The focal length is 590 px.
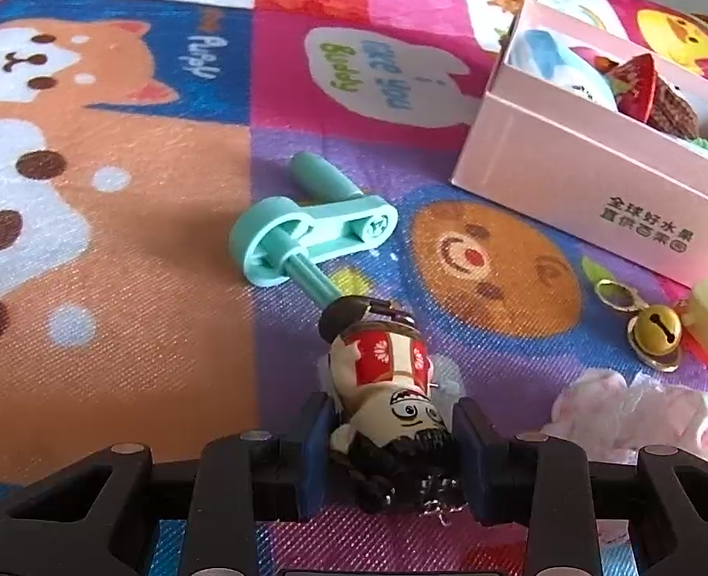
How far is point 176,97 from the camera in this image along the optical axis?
288 millimetres

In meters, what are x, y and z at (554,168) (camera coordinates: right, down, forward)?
(0.093, -0.056, 0.260)

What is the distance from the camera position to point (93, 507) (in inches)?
3.01

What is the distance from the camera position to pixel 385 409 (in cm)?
13.7

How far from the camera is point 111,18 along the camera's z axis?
0.347m

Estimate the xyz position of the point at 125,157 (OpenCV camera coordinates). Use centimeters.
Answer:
(-10.1, -5.6, 24.1)

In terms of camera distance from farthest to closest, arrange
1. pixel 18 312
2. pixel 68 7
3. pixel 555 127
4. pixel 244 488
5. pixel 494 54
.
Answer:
1. pixel 494 54
2. pixel 68 7
3. pixel 555 127
4. pixel 18 312
5. pixel 244 488

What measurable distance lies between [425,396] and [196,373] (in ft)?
0.234

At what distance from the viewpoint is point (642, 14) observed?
59.1cm

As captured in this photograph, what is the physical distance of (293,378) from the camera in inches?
7.12

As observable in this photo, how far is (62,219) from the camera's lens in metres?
0.203

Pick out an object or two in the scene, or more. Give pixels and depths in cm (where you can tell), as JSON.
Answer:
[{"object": "pink box", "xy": [640, 207], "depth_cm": 25.6}, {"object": "crumpled pink-white cloth", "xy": [648, 419], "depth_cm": 15.2}, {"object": "teal plastic toy", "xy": [302, 234], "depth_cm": 20.2}, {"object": "play mat", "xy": [35, 191], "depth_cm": 20.9}, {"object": "gold bell keyring", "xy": [652, 329]}]

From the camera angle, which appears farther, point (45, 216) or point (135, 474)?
point (45, 216)

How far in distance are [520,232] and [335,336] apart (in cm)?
13.8

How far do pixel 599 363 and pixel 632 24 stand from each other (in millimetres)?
533

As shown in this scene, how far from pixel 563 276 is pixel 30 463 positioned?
0.732 ft

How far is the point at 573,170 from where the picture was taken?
0.258 meters

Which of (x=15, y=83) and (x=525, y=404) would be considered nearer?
(x=525, y=404)
